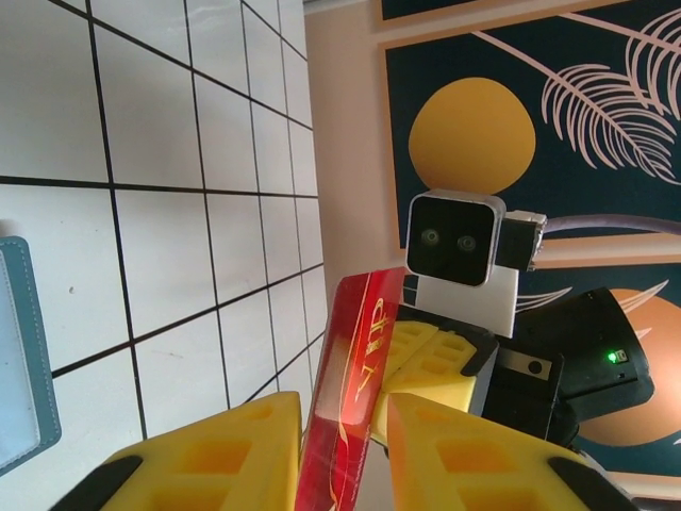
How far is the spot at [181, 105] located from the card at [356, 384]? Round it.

~30 cm

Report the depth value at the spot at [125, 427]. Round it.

~26 cm

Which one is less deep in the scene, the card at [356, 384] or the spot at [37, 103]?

the card at [356, 384]

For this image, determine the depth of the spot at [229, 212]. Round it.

~39 cm

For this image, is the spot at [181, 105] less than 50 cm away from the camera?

yes

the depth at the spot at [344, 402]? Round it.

~10 cm

